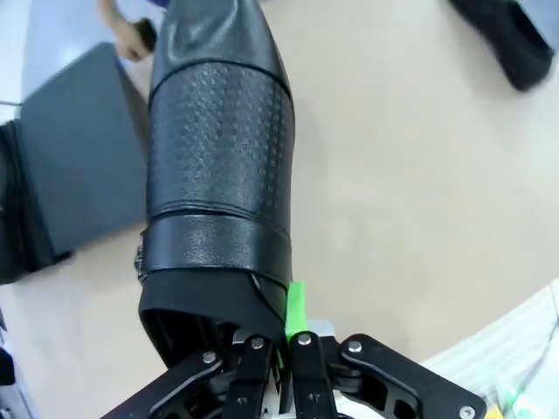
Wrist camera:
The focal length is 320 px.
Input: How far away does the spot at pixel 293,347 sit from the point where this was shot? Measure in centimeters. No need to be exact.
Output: 10 cm
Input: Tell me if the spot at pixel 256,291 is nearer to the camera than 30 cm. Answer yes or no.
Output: yes
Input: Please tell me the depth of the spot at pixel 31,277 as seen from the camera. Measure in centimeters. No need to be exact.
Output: 45 cm
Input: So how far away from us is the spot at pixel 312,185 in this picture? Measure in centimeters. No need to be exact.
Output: 41 cm
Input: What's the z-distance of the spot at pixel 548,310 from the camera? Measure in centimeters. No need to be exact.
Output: 46 cm
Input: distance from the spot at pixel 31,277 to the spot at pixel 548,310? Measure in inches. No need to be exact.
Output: 40 in
